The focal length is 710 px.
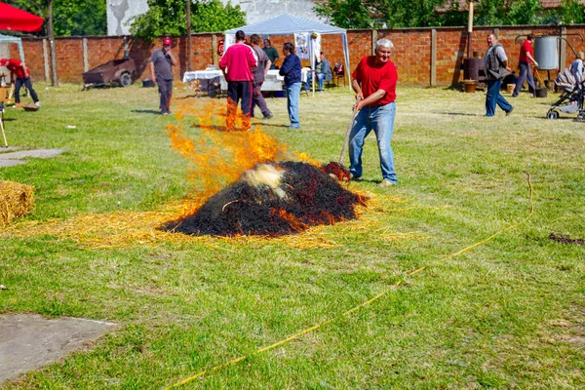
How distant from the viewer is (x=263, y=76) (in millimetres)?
18281

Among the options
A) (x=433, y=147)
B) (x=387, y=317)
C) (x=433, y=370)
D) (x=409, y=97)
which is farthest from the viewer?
(x=409, y=97)

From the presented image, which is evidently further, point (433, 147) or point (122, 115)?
point (122, 115)

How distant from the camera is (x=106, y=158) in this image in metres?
11.6

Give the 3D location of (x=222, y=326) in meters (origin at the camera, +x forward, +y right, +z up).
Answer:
(4.61, -0.46, -0.86)

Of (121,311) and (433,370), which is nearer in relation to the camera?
(433,370)

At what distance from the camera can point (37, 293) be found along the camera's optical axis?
5215mm

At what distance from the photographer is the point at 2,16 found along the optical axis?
10.3 meters

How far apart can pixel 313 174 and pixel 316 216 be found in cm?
57

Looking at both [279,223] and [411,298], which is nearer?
[411,298]

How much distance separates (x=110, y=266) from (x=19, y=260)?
0.85 m

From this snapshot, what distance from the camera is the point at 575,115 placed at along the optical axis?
17.8 meters

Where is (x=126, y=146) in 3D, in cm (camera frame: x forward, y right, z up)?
(1309, -308, 89)

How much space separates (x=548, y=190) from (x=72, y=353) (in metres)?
6.68

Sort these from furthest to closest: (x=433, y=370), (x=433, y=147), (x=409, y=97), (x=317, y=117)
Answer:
(x=409, y=97) > (x=317, y=117) > (x=433, y=147) > (x=433, y=370)

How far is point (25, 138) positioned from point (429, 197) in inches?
364

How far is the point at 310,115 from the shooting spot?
63.0 ft

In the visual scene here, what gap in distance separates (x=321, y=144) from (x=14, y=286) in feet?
28.0

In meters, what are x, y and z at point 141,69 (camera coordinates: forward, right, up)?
(35.09, -7.48, 6.23)

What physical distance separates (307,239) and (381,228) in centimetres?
85

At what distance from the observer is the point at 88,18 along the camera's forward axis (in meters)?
71.4

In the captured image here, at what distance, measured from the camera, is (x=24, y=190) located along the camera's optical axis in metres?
7.76

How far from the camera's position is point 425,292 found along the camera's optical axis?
5234 mm
